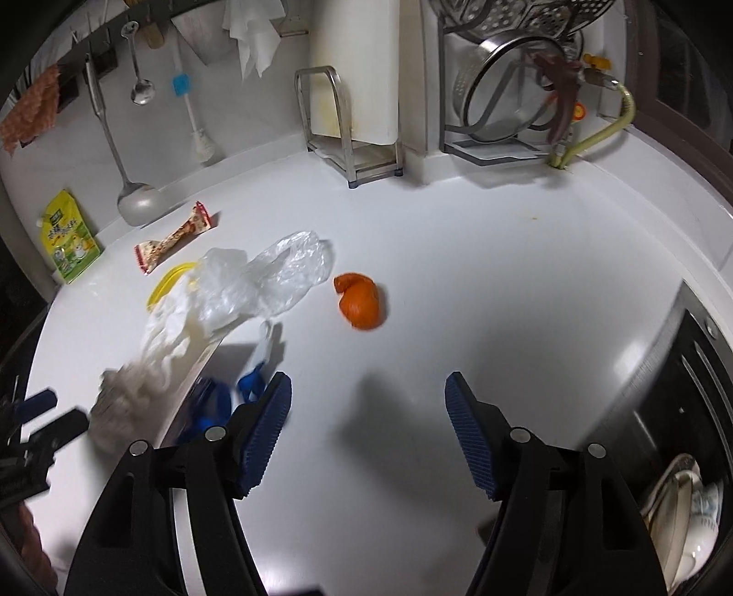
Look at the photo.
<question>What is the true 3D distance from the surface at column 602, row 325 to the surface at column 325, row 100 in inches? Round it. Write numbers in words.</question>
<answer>Seventeen inches</answer>
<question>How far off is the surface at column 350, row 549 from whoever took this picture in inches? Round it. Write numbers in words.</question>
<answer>Five inches</answer>
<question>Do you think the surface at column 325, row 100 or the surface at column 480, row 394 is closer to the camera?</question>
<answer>The surface at column 480, row 394</answer>
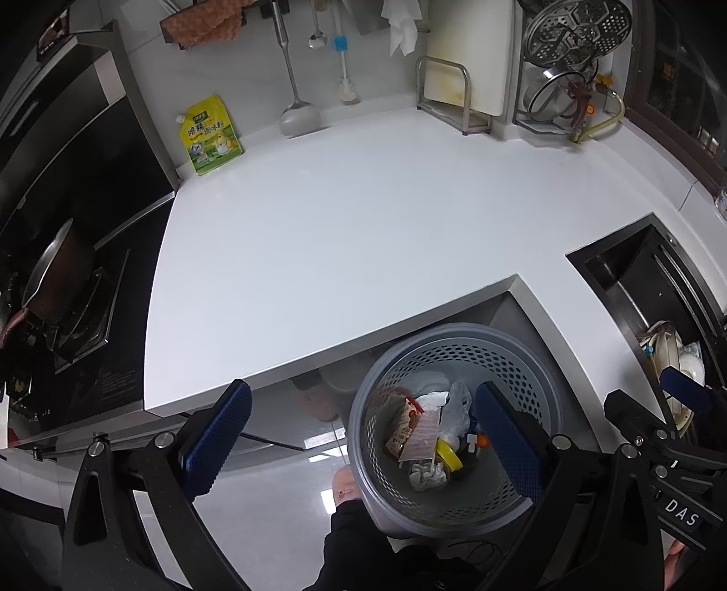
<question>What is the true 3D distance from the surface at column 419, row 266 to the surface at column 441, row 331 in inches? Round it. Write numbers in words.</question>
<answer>Three inches</answer>
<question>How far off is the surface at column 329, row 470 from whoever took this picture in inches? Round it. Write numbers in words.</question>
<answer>Thirty-six inches</answer>
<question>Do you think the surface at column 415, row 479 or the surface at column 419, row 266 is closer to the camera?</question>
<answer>The surface at column 419, row 266</answer>
